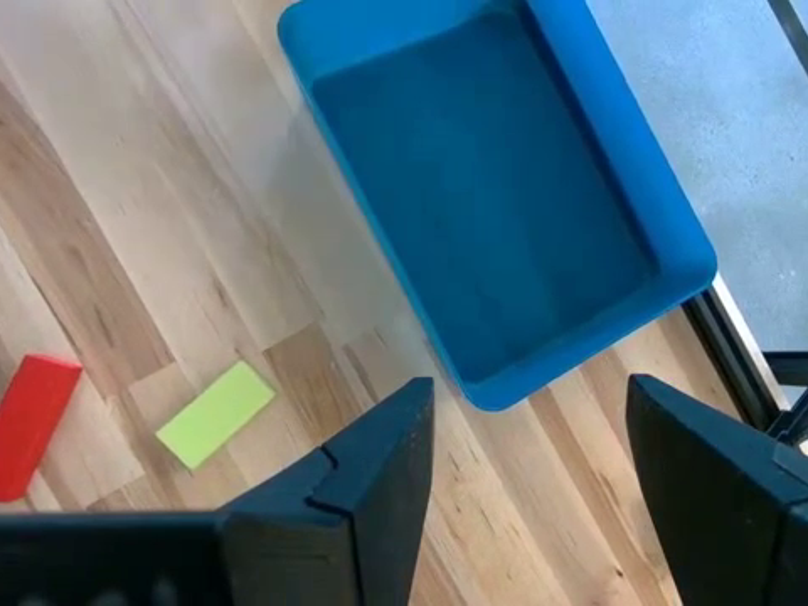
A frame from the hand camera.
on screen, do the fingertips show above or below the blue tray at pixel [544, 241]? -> below
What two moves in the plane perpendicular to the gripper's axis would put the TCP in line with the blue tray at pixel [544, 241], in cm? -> right 3.3 centimetres, down 4.1 centimetres
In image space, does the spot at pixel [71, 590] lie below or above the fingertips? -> below
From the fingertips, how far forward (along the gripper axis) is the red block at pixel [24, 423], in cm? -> 15.7 centimetres
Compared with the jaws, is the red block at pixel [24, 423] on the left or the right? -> left
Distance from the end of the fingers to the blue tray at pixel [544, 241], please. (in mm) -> 296 millimetres
